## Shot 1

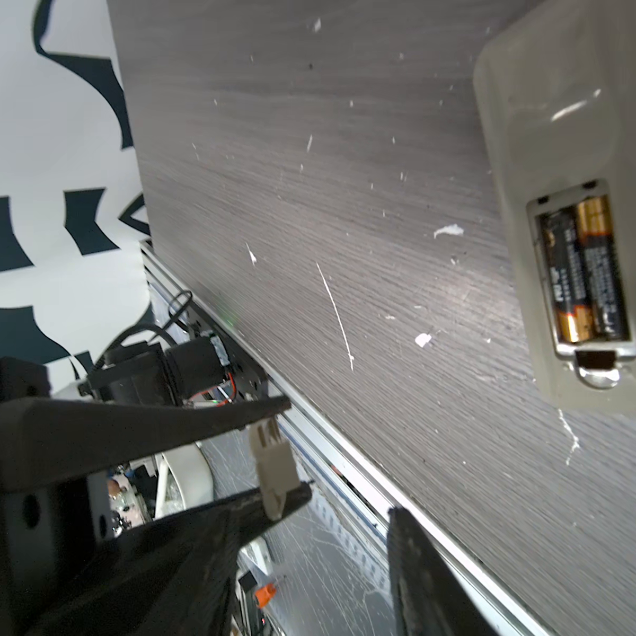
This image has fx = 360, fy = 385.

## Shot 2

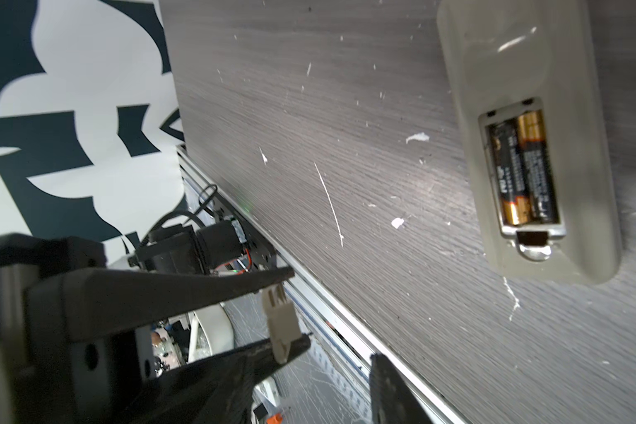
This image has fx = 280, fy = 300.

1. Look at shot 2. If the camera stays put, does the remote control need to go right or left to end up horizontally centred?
left
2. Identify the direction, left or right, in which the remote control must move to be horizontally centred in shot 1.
left
